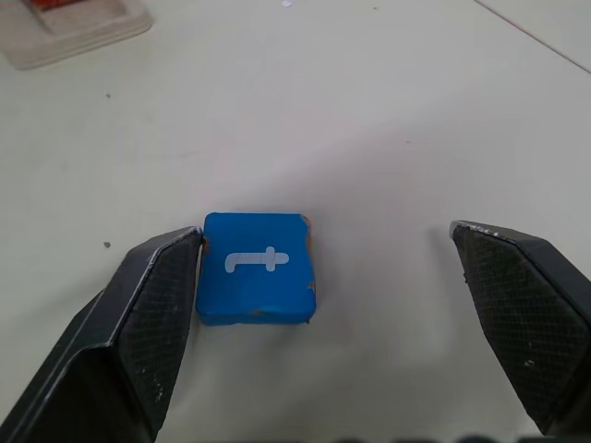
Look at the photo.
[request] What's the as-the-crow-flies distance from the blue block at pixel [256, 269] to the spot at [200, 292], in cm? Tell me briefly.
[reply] Going straight from the blue block at pixel [256, 269] to the spot at [200, 292] covers 1.5 centimeters.
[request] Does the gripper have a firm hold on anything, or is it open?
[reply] It is open and not gripping anything, though its left finger is right beside or touching the blue block.
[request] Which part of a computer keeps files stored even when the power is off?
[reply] The storage drive, such as an SSD or hard disk
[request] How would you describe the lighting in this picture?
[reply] Soft and diffuse, with faint shadows
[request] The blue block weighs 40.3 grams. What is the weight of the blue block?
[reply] 40.3 grams
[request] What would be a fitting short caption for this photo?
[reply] A robot gripper reaches around a small blue block marked with a letter on a pale surface.
